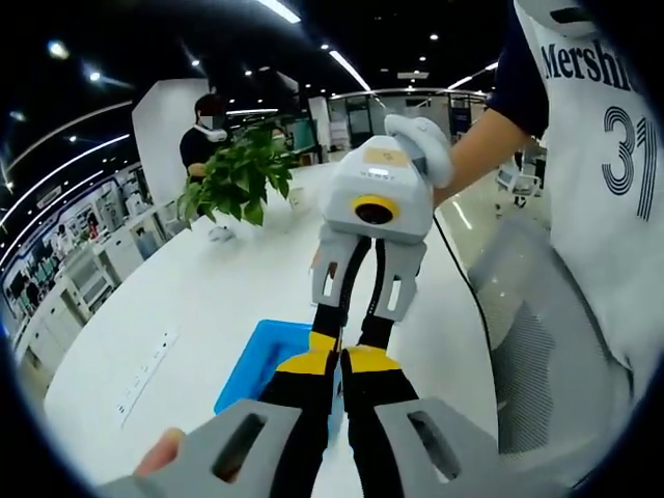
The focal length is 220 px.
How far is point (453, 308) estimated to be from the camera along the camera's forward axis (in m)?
0.330

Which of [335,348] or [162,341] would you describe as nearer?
[335,348]

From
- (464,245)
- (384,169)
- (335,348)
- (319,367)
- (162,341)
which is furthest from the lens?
(464,245)

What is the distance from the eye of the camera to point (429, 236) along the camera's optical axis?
542 millimetres

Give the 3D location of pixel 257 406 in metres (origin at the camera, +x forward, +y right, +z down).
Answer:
(0.054, -0.025, 0.050)

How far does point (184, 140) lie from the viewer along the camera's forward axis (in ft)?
3.611

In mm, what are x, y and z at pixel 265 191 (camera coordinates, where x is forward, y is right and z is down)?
(610, -211, -175)

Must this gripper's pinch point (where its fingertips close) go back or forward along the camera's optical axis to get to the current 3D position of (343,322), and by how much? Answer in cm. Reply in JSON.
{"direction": "forward", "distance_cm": 4.3}

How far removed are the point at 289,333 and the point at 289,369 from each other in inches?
9.66

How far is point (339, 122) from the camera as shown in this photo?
5830mm

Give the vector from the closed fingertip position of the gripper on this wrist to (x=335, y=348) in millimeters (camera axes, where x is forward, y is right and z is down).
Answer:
(35, -4, 13)

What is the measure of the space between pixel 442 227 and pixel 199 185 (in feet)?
2.388

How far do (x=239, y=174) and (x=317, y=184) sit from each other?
0.689m

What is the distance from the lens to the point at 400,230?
142 mm

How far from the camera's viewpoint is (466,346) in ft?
0.866

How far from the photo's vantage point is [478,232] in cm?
185.2

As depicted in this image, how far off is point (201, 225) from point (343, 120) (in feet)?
20.318

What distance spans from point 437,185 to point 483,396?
0.272 meters

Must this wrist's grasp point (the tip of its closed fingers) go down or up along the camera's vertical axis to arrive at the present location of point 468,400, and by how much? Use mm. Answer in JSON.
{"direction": "down", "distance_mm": 134}

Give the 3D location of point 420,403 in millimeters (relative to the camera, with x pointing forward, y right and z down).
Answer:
(55, 27, 50)

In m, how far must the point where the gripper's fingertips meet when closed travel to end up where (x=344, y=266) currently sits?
0.070

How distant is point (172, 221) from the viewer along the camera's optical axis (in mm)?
1929

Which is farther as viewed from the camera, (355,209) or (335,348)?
(335,348)

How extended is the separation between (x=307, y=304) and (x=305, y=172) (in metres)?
1.318

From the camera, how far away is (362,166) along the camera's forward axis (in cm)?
11.3

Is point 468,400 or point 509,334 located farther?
point 509,334

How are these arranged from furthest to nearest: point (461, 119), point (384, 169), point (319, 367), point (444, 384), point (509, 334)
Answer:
point (461, 119) → point (509, 334) → point (444, 384) → point (384, 169) → point (319, 367)
